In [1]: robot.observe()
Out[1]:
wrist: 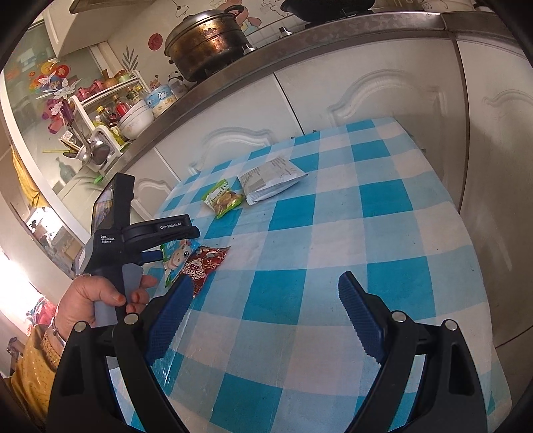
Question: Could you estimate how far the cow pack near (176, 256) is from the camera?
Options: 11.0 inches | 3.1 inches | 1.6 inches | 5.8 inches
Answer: 11.0 inches

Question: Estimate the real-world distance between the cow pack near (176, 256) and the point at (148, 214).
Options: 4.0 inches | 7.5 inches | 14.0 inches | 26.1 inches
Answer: 26.1 inches

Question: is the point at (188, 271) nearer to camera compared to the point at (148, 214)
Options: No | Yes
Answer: Yes

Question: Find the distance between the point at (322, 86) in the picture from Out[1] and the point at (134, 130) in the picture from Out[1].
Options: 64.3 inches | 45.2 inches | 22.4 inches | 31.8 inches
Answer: 22.4 inches

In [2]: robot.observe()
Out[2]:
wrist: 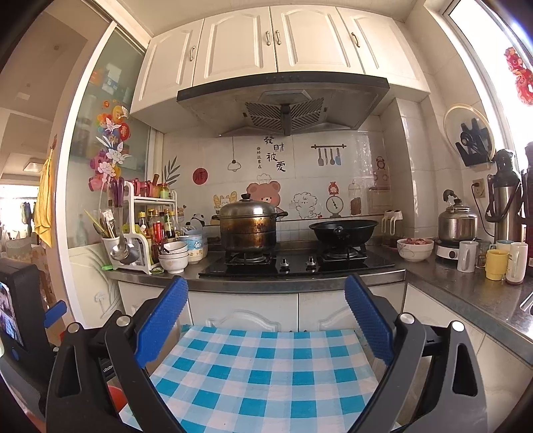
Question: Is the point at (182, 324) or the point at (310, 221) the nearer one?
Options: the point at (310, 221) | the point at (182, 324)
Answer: the point at (182, 324)

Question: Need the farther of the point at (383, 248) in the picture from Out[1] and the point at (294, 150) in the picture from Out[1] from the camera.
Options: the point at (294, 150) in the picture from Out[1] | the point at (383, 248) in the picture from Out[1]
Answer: the point at (294, 150) in the picture from Out[1]

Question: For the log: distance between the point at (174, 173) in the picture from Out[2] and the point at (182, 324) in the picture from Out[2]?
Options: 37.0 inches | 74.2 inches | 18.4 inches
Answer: 37.0 inches

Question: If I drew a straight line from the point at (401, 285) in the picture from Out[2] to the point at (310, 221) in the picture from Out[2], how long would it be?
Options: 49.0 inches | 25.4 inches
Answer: 25.4 inches

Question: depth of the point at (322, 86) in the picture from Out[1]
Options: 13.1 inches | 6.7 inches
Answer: 13.1 inches

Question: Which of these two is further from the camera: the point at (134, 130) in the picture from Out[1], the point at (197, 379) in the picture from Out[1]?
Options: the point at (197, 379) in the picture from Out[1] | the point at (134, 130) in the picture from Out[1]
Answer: the point at (134, 130) in the picture from Out[1]

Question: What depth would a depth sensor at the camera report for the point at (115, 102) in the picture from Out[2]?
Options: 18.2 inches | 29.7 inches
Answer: 29.7 inches

